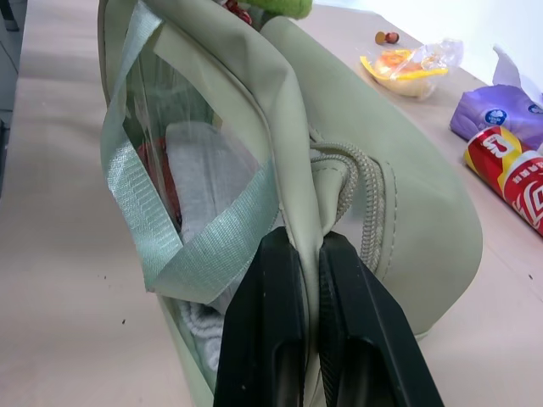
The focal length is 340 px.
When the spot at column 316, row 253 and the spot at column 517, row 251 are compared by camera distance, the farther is the spot at column 517, row 251.
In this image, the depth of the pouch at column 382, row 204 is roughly 3.7 inches.
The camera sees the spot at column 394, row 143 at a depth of 4.2 inches.
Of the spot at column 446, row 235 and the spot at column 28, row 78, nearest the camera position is the spot at column 446, row 235.
